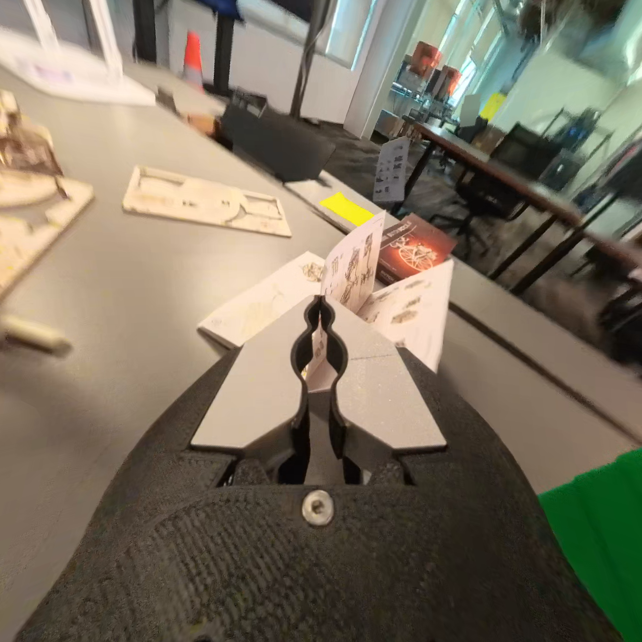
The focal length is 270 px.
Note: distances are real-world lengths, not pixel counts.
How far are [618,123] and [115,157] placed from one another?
6.772 m

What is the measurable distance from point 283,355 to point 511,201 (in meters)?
2.975

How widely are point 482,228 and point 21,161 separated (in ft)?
12.289

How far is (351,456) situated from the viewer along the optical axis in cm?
7.5

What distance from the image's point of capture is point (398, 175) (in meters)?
2.077

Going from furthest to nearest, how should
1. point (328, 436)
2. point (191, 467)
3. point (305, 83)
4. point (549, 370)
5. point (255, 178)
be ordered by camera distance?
point (305, 83) → point (255, 178) → point (549, 370) → point (328, 436) → point (191, 467)

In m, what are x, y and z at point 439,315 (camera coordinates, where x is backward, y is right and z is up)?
(-0.179, 0.079, 0.003)

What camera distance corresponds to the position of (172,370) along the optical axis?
0.166 m

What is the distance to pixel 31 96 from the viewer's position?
0.333 m

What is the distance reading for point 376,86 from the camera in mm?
4235

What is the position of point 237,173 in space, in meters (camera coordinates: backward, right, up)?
(-0.393, -0.122, 0.216)

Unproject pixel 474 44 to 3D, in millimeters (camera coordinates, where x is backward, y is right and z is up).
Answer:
(-4838, 2753, 4957)

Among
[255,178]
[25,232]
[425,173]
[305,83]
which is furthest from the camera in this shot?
[425,173]

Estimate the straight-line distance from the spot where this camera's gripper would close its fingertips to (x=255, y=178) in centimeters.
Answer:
33.3

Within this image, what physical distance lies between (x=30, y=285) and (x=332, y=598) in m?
0.236

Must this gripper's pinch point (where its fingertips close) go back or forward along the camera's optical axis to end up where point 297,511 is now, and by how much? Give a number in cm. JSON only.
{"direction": "back", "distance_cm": 10.3}

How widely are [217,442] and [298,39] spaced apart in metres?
4.588

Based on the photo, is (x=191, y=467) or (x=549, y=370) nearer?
(x=191, y=467)

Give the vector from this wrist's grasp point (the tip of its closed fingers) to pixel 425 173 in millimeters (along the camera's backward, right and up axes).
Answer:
(-4391, 1757, 2471)

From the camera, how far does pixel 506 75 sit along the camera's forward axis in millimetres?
4797

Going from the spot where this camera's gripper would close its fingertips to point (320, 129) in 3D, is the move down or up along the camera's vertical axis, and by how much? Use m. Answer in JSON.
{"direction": "up", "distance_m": 2.824}

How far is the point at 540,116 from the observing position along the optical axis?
458.3cm

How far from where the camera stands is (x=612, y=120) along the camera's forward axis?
4168 mm

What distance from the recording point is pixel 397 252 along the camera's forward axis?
0.350 metres

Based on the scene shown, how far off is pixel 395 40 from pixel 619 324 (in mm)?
4767

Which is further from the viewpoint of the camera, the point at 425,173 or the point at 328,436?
the point at 425,173

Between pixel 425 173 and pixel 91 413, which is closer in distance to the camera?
pixel 91 413
